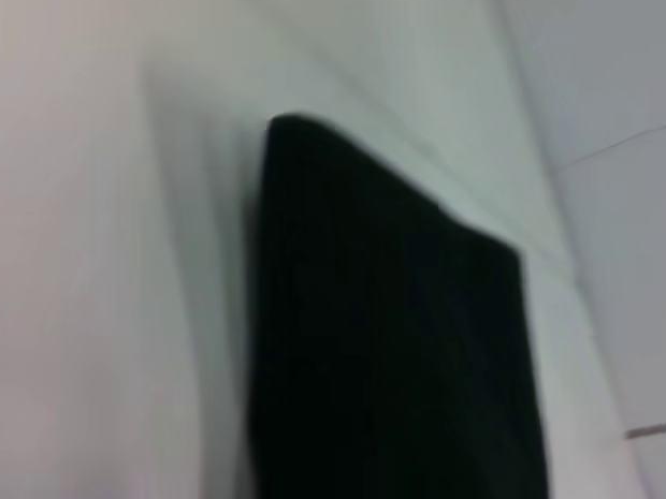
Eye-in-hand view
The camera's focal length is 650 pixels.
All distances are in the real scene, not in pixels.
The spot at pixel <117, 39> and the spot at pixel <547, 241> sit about 69.9 cm from each other.
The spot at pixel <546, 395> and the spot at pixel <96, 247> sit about 48.6 cm from each other.
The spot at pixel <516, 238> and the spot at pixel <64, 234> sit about 57.8 cm from each other.
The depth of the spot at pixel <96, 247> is 20.3 cm.
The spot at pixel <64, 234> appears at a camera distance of 19.4 cm.
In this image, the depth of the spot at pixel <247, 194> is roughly 28.7 cm.
